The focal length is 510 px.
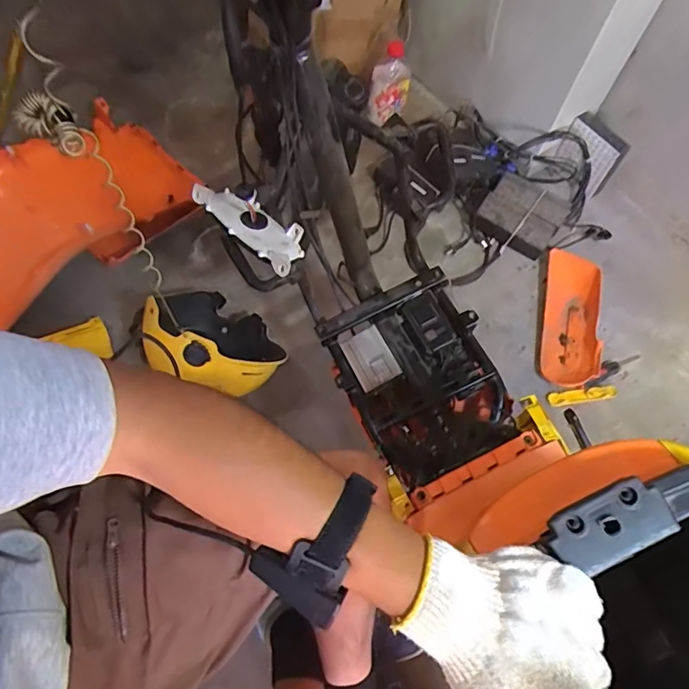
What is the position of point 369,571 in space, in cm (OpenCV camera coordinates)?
(1.5, 13.8, 30.7)

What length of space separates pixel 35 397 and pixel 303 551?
0.171m

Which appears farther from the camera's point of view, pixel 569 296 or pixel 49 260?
pixel 569 296

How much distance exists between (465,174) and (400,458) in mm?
689

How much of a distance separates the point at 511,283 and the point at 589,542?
2.839 ft

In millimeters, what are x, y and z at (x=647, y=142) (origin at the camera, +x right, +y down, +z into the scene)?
(710, -474, 1186)

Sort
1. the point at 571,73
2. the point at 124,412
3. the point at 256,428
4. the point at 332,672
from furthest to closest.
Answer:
the point at 571,73 > the point at 332,672 > the point at 256,428 > the point at 124,412

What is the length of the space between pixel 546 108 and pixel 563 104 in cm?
3.5

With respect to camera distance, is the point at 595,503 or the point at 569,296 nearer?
the point at 595,503

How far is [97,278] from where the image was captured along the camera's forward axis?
1018mm

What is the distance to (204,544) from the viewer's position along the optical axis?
0.486 meters

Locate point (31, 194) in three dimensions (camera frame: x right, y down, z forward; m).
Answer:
(-0.580, -0.278, 0.937)

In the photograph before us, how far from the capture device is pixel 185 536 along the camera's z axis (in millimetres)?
484

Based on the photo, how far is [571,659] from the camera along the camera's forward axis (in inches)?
11.50

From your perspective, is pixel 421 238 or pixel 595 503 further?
pixel 421 238

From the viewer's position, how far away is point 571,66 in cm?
103.5

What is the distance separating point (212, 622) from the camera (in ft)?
1.596

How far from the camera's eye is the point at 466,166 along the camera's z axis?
1132 mm

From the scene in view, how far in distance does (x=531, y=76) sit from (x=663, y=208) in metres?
0.455

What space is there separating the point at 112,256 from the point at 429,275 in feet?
1.998

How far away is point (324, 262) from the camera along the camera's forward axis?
77.3 centimetres

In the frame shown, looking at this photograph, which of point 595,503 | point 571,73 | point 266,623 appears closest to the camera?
point 595,503

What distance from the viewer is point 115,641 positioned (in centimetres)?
43.4
